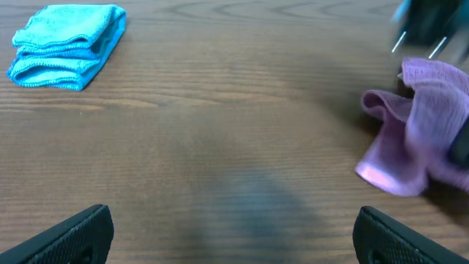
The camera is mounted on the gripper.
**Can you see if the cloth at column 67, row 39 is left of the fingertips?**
Yes.

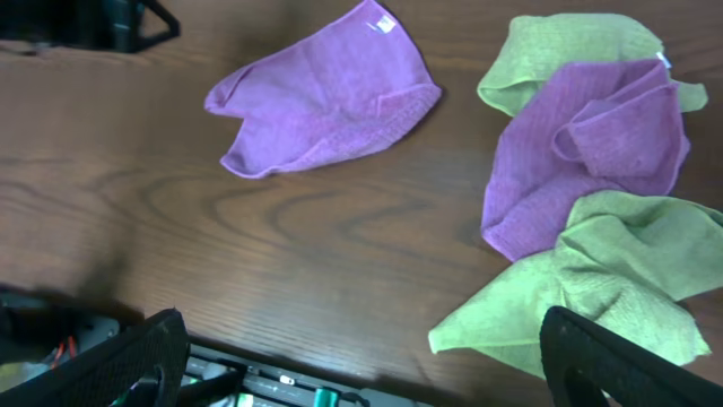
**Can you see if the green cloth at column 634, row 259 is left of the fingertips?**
No.

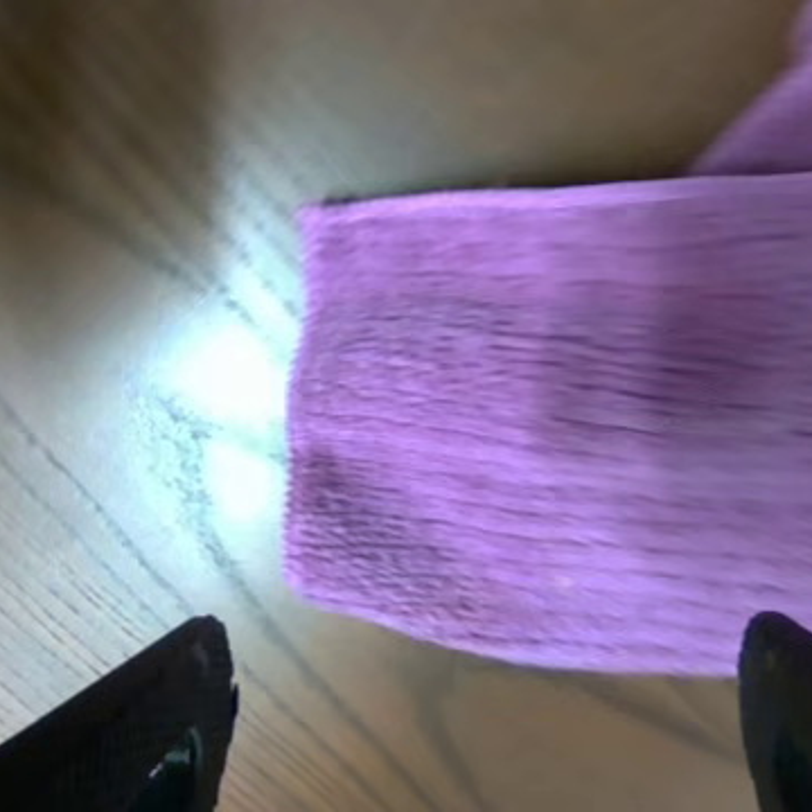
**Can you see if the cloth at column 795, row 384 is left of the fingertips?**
No.

